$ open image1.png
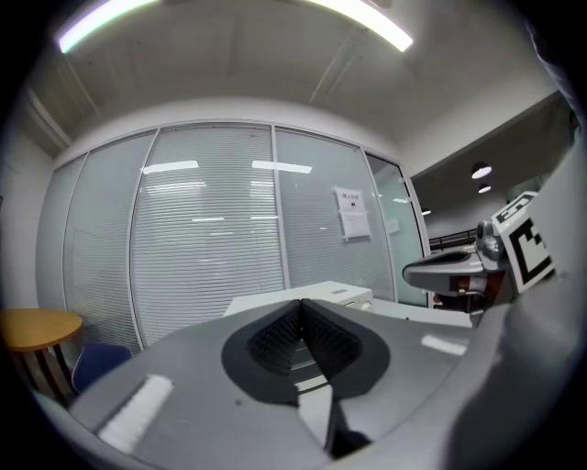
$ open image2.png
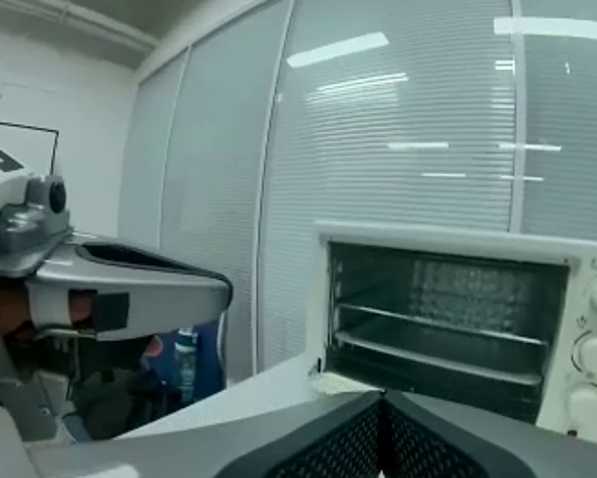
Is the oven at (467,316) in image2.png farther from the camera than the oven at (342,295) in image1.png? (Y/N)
Y

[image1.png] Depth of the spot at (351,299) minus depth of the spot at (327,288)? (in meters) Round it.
-0.13

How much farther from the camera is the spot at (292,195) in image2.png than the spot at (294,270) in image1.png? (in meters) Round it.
0.30

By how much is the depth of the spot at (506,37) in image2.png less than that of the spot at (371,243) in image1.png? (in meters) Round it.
0.52

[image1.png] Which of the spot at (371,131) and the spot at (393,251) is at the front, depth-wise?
spot at (393,251)

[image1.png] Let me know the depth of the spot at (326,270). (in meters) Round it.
0.97

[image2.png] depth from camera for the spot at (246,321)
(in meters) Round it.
1.38

